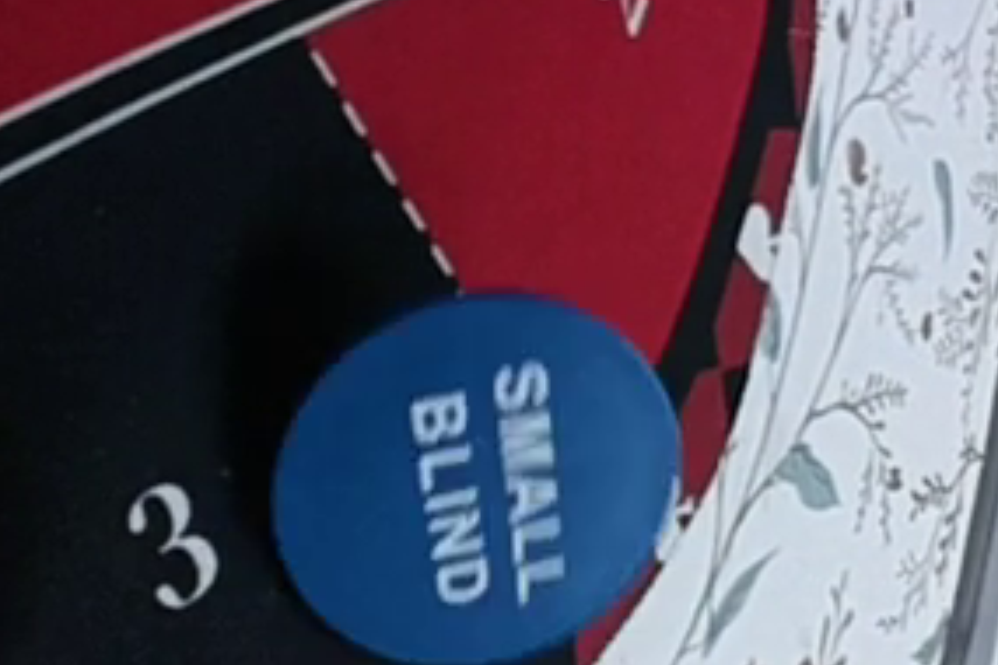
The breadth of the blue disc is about 4.8 cm.
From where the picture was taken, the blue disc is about 13.3 cm away.
